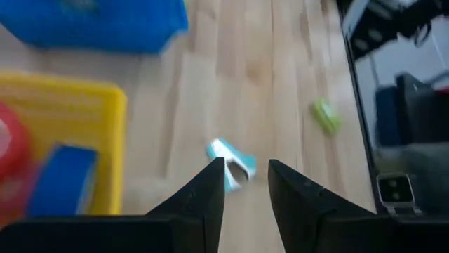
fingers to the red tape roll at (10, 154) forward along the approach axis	1 inch
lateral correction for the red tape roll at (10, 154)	left: 6 inches
